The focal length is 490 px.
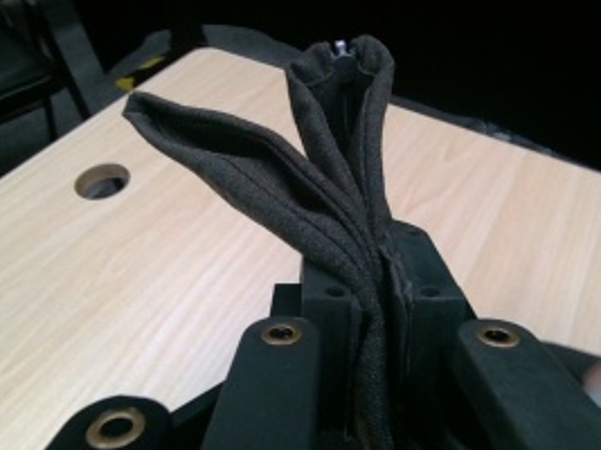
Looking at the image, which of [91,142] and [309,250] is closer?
[309,250]

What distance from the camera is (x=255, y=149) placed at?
112mm

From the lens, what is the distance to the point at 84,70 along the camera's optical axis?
175.0 centimetres

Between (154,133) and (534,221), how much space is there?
37.6cm

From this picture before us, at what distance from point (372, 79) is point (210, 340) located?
0.890ft

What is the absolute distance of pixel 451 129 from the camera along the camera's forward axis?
1.635ft

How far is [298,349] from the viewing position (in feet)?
0.23

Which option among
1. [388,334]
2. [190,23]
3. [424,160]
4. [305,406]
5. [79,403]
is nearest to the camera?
[305,406]

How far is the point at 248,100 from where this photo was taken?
0.54 m

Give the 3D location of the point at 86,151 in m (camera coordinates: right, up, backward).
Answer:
(-0.211, 0.072, -0.495)

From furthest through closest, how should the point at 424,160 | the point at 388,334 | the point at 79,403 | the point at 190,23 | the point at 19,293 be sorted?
1. the point at 190,23
2. the point at 424,160
3. the point at 19,293
4. the point at 79,403
5. the point at 388,334

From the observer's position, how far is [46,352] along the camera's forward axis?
0.34m

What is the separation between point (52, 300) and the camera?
0.37 meters

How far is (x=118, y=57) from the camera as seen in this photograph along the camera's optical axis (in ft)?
4.80

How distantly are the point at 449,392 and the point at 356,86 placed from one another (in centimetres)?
7.2

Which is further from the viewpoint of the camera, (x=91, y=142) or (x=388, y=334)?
(x=91, y=142)

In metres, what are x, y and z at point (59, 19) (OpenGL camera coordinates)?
(-0.978, 0.838, -2.043)

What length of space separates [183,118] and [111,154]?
16.21 inches

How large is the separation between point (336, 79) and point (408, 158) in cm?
37.0

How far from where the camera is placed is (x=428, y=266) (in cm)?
9.0

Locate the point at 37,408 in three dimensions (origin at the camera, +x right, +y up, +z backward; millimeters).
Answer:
(-168, -117, -315)

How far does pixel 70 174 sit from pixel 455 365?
0.47 m

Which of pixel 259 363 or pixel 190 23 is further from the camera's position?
pixel 190 23
